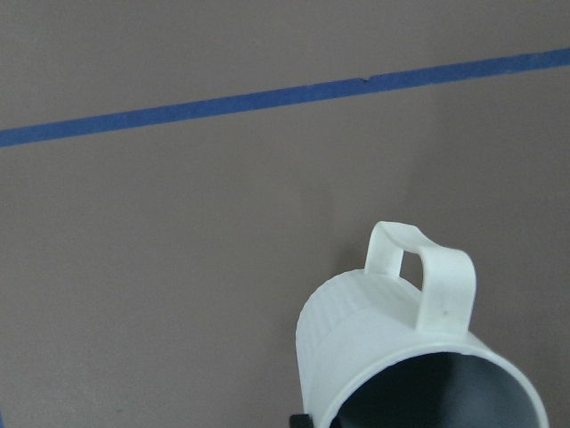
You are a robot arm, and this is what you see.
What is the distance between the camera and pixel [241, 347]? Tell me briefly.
The depth of pixel [241, 347] is 262 millimeters.
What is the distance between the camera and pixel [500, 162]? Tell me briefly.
The depth of pixel [500, 162] is 248 millimeters.
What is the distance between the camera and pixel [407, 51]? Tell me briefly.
The depth of pixel [407, 51] is 242 millimeters.
